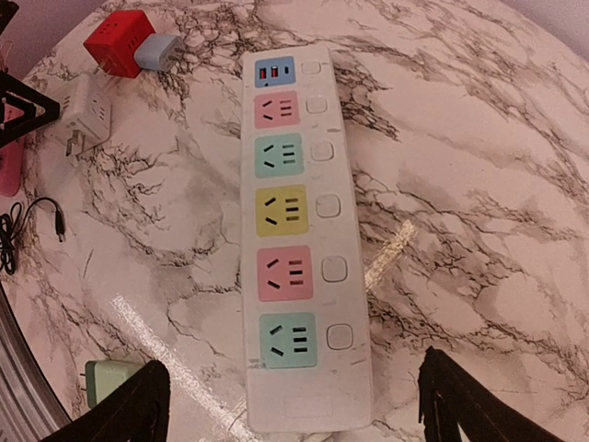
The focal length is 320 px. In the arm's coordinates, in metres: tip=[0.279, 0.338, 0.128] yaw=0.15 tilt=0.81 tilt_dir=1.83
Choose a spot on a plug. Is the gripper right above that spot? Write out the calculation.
Plug: at (83, 128)
Going straight down, the gripper lands at: (307, 356)
Gap right in the image ~ -0.208 m
Gap up in the image ~ 0.189 m
Image right, in the arm's axes = (cos(yaw), sin(yaw)) = (cos(0.15), sin(0.15)) = (0.989, 0.149)
Image up, in the arm's axes = (-sin(yaw), cos(yaw)) = (-0.149, 0.989)
Move = gap right * image right + gap up * image up = -0.208 * (0.989, 0.149) + 0.189 * (-0.149, 0.989) = (-0.234, 0.156) m
Goal = tip + move = (0.279, 0.338) + (-0.234, 0.156) = (0.045, 0.494) m
Distance to move = sqrt((-0.234)**2 + 0.156**2) = 0.281 m
Lined up (within 0.02 m)? 0.281 >= 0.02, so no
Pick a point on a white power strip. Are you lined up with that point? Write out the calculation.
White power strip: at (306, 308)
Going straight down, the gripper lands at: (307, 356)
Gap right in the image ~ 0.000 m
Gap up in the image ~ 0.030 m
Image right, in the arm's axes = (cos(yaw), sin(yaw)) = (cos(0.15), sin(0.15)) = (0.989, 0.149)
Image up, in the arm's axes = (-sin(yaw), cos(yaw)) = (-0.149, 0.989)
Move = gap right * image right + gap up * image up = 0.000 * (0.989, 0.149) + 0.030 * (-0.149, 0.989) = (-0.004, 0.030) m
Goal = tip + move = (0.279, 0.338) + (-0.004, 0.030) = (0.275, 0.368) m
Distance to move = sqrt((-0.004)**2 + 0.030**2) = 0.030 m
Lined up (within 0.02 m)? 0.030 >= 0.02, so no
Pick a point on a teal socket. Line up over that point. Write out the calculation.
Teal socket: at (289, 333)
Going straight down, the gripper lands at: (307, 356)
Gap right in the image ~ -0.011 m
Gap up in the image ~ 0.015 m
Image right, in the arm's axes = (cos(yaw), sin(yaw)) = (cos(0.15), sin(0.15)) = (0.989, 0.149)
Image up, in the arm's axes = (-sin(yaw), cos(yaw)) = (-0.149, 0.989)
Move = gap right * image right + gap up * image up = -0.011 * (0.989, 0.149) + 0.015 * (-0.149, 0.989) = (-0.013, 0.013) m
Goal = tip + move = (0.279, 0.338) + (-0.013, 0.013) = (0.266, 0.351) m
Distance to move = sqrt((-0.013)**2 + 0.013**2) = 0.018 m
Lined up before moving (within 0.02 m)? 0.018 < 0.02, so yes
